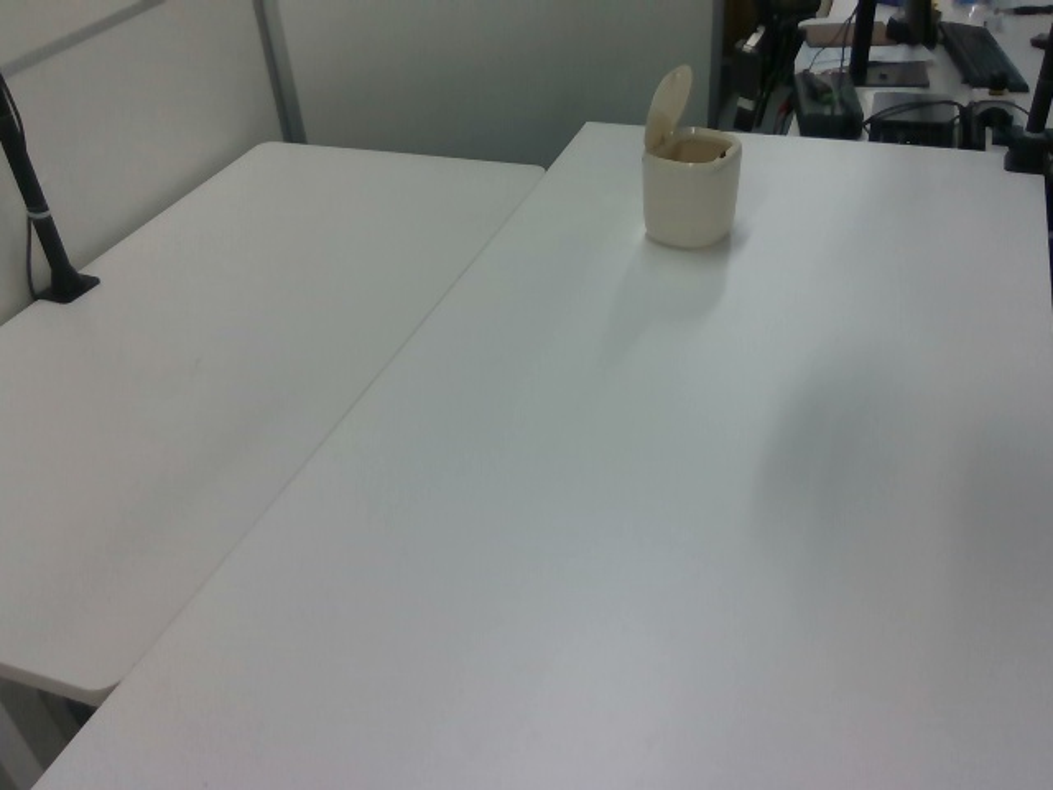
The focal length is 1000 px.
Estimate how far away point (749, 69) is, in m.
0.993
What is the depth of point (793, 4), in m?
0.967
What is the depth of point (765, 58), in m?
1.009
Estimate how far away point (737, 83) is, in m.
1.019
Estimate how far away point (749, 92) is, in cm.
102.0
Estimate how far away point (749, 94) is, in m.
1.023
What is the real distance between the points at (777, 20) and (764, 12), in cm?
1.7
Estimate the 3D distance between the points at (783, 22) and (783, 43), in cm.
2.1
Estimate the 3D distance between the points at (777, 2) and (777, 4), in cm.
0.2
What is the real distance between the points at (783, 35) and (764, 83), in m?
0.049
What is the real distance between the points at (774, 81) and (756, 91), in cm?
5.1
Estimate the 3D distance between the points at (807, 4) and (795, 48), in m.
0.092
